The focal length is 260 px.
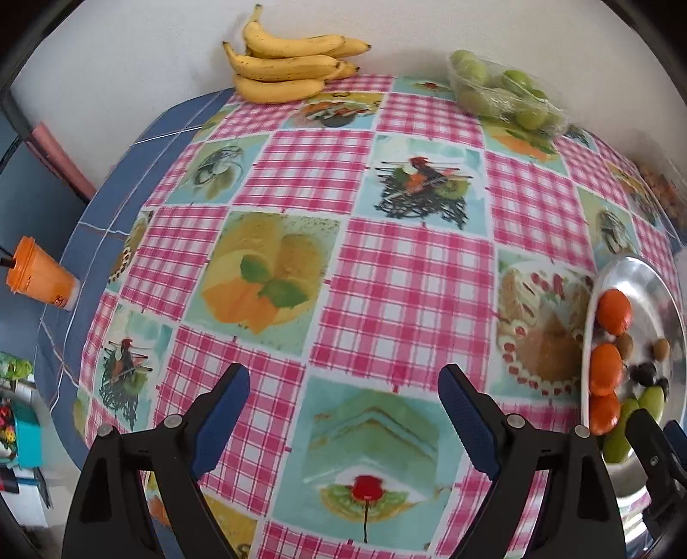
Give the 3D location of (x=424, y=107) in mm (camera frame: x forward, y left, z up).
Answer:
(273, -108, 249)

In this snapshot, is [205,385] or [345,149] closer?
[205,385]

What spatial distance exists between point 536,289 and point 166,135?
2.046 feet

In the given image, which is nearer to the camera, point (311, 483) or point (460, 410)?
point (460, 410)

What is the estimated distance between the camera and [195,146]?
0.307 m

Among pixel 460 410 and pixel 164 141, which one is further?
pixel 164 141

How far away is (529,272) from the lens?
17.8cm

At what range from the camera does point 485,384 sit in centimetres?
15.5

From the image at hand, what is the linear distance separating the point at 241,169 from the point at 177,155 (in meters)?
0.169

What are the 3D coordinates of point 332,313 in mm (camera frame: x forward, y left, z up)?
(189, 7, -13)

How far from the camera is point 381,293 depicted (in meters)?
0.190

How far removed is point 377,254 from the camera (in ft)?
0.661

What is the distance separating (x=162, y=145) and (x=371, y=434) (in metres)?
0.547

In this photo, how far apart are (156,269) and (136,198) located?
17.9 centimetres

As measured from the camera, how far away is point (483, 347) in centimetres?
16.5

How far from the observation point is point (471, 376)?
0.521ft

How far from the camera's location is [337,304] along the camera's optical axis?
19.1 centimetres
